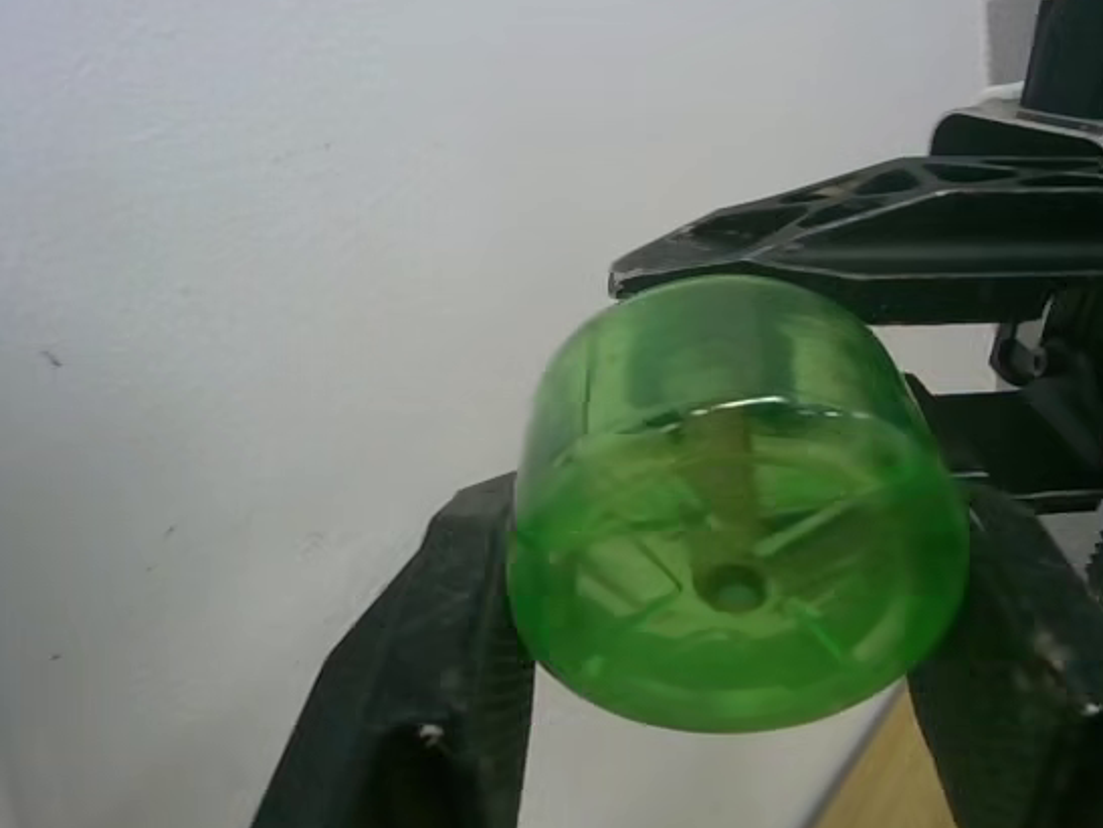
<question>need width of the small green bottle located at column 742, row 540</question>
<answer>0.037m.</answer>
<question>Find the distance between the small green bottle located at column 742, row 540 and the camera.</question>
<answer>0.066m.</answer>
